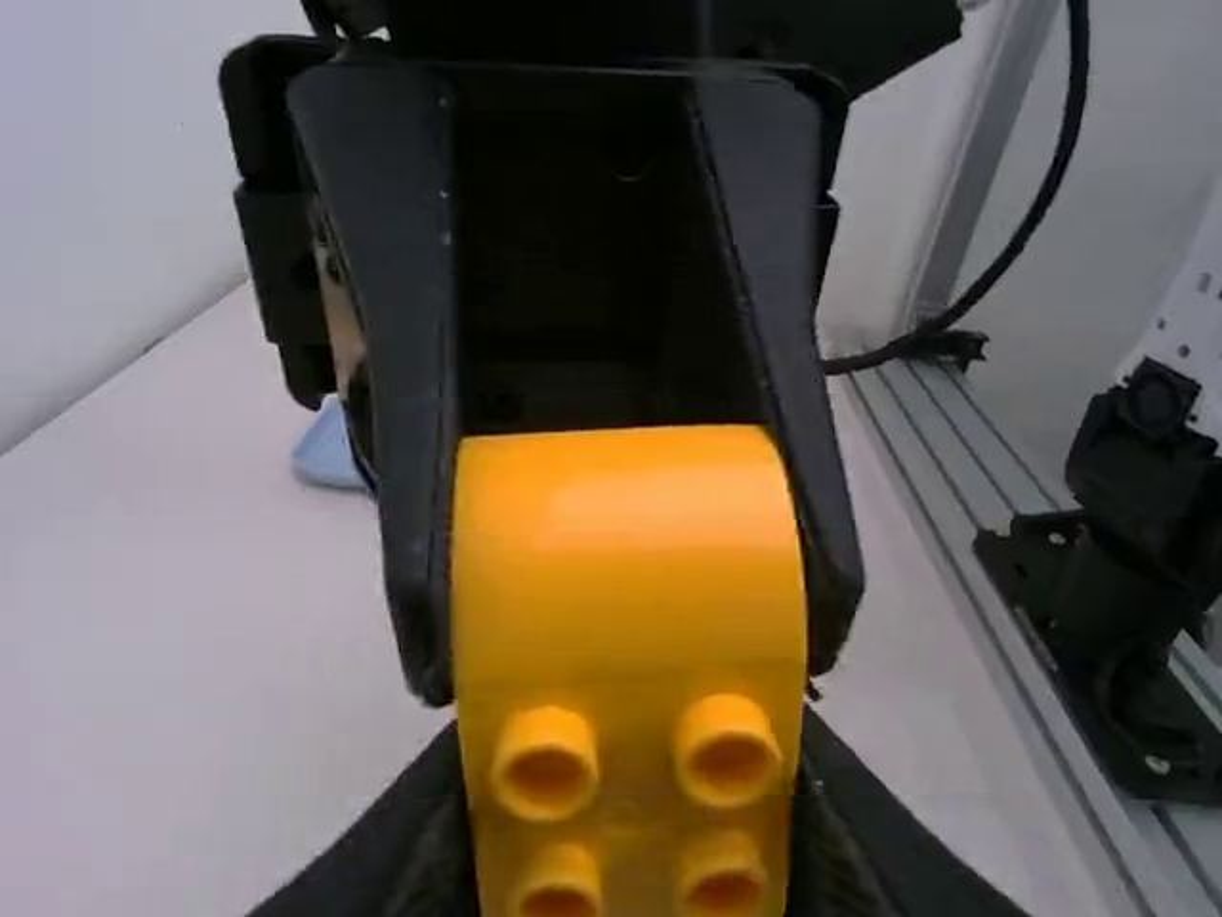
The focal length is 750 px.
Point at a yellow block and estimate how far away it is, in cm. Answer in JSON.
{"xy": [625, 574], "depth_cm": 6.5}
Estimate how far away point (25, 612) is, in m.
0.40
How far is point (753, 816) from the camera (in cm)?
7.1
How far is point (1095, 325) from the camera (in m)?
0.85
